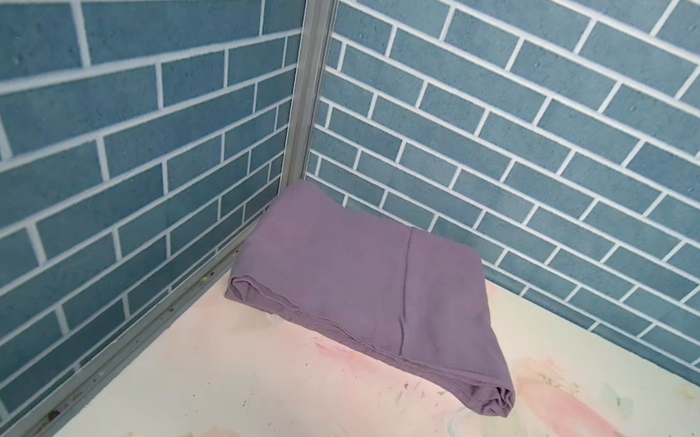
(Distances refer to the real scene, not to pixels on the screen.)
Straight-line distance, the spot at pixel (458, 310) to the spot at pixel (607, 236): 25 cm.
The spot at pixel (566, 318) has a depth from the camera of 54 cm.
The spot at pixel (607, 236) has a depth from the camera of 49 cm.
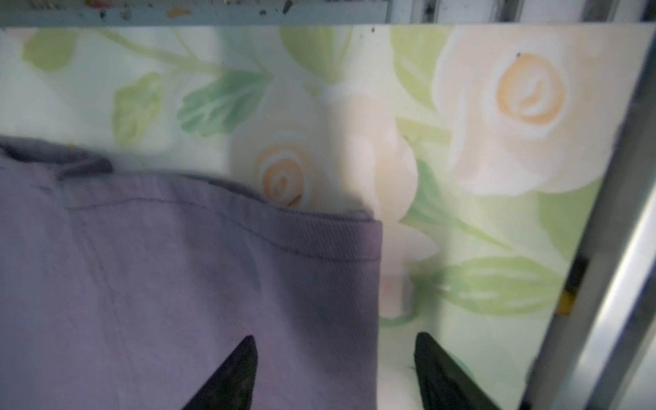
Straight-line distance, the spot at pixel (70, 213) to the spot at pixel (309, 152): 13 cm.
The spot at pixel (309, 152) has a depth from the camera of 10 cm.
The spot at pixel (141, 258) has a depth from the camera of 13 cm.
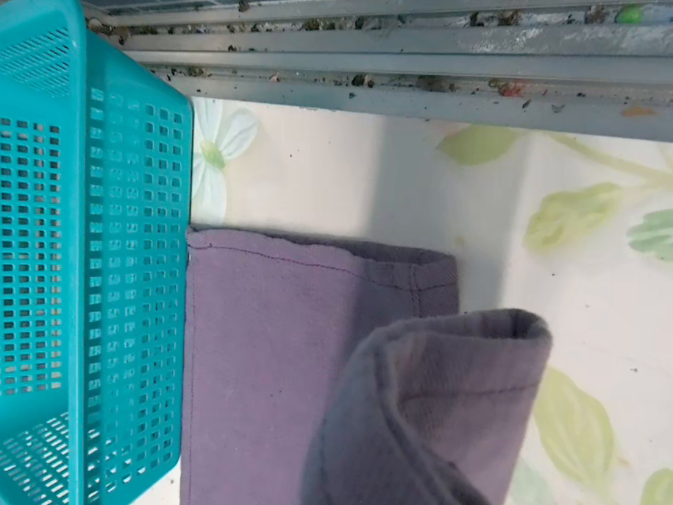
Straight-line distance, the spot at pixel (329, 45) to the spot at pixel (588, 138): 19 cm.
The spot at pixel (329, 45) has a depth from the camera of 36 cm.
The spot at pixel (574, 397) has a depth from the camera of 23 cm.
